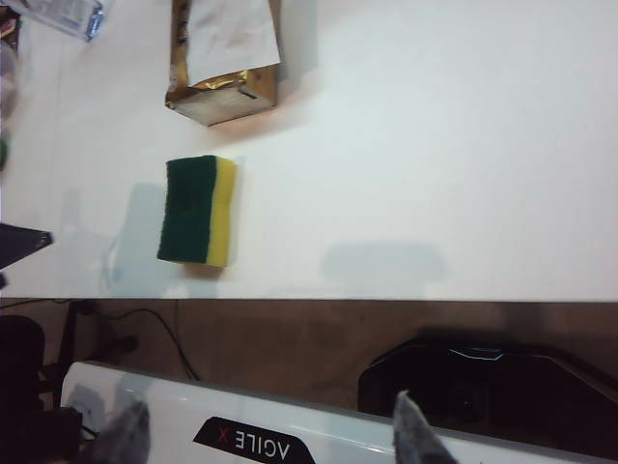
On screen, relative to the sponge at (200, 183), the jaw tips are lower.
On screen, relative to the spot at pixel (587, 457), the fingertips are higher.
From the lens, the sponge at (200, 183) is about 0.42 m away.
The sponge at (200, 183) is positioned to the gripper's left.
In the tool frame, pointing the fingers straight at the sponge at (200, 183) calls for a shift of 0.11 m to the left and 0.10 m down.
